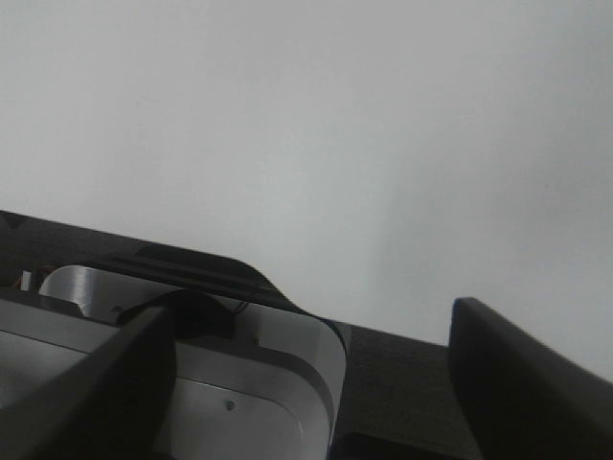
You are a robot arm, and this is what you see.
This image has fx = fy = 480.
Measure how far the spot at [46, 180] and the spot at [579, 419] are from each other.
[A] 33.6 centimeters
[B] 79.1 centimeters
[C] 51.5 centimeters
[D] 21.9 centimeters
[A] 33.6 centimeters
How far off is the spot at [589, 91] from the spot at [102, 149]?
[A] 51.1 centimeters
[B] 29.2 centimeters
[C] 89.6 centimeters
[B] 29.2 centimeters
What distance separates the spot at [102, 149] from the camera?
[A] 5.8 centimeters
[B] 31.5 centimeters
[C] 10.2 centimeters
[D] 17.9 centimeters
[B] 31.5 centimeters
